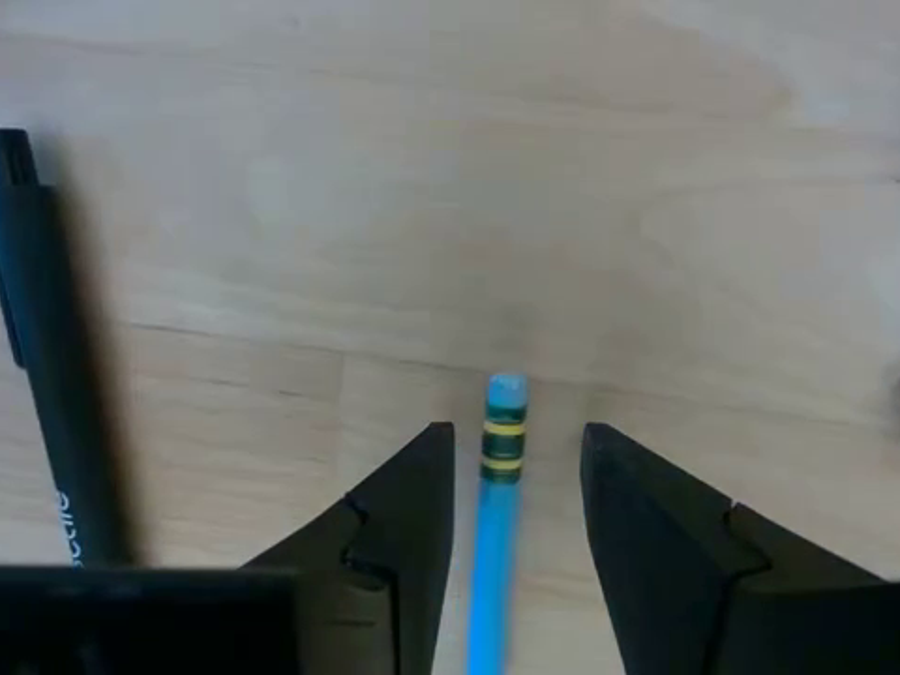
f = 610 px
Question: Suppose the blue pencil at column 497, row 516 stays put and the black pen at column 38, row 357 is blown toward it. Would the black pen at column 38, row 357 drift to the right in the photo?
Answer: Yes

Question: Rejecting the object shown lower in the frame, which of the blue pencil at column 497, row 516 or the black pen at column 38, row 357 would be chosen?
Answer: The black pen

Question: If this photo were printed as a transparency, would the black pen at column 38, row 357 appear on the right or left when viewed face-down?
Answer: Right

